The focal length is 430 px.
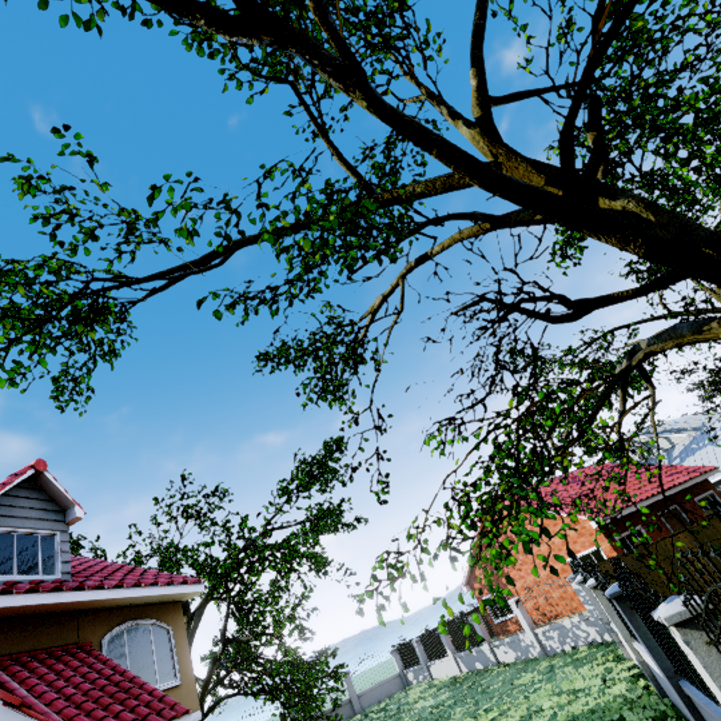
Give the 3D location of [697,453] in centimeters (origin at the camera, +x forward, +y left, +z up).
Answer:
(3310, -2520, -709)

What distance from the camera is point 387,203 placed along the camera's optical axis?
760cm

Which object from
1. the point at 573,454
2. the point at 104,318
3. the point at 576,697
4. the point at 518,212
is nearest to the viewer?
the point at 573,454

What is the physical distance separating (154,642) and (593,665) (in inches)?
513

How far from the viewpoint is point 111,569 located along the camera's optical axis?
11594 mm

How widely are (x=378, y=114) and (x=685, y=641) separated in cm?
547

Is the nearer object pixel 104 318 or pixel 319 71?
pixel 319 71

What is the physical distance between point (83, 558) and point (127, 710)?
8.41 meters

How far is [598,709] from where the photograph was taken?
930cm

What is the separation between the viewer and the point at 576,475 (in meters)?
25.9

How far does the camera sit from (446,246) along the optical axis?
8.44 metres

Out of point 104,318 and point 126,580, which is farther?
point 126,580

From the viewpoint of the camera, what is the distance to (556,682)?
13.2m

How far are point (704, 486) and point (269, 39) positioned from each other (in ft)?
94.2

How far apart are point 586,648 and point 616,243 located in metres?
17.6

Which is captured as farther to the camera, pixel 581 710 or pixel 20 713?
pixel 581 710

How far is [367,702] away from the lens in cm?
2550

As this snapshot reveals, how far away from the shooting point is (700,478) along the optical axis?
2236 centimetres

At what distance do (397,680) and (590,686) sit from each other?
19.8 metres

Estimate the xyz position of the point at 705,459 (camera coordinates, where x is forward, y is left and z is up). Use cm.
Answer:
(3215, -2507, -737)

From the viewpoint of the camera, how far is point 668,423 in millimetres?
41870

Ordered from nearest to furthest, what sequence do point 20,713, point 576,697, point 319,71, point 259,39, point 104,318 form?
point 20,713
point 259,39
point 319,71
point 104,318
point 576,697

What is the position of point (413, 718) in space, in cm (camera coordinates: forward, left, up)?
(1702, -213, -1487)
